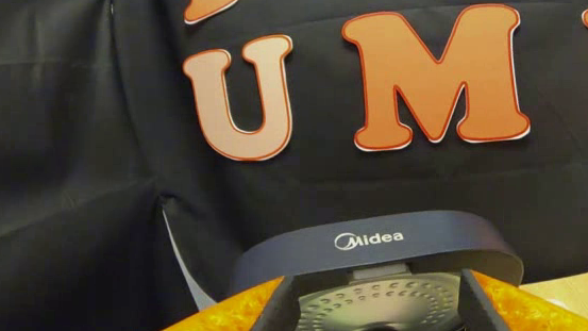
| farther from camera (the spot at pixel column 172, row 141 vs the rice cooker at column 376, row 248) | The spot at pixel column 172, row 141. |
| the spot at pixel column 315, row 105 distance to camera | 27 inches. |
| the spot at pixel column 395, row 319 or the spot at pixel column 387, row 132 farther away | The spot at pixel column 387, row 132. |
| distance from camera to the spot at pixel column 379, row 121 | 25 inches. |
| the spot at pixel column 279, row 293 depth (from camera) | 6 inches. |
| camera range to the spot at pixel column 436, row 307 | 9 inches. |
